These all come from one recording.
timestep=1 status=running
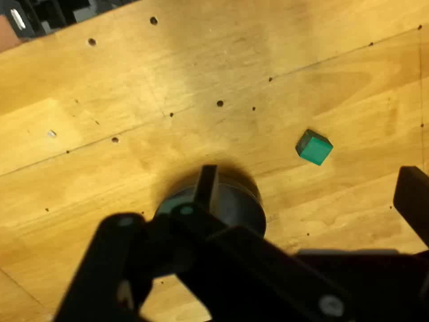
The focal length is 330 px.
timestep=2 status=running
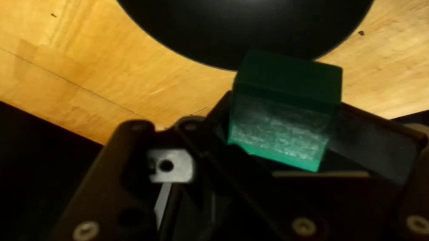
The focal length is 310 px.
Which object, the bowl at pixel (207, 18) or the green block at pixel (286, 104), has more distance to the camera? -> The bowl lies farther out.
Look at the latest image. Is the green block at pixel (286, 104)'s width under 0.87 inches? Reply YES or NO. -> NO
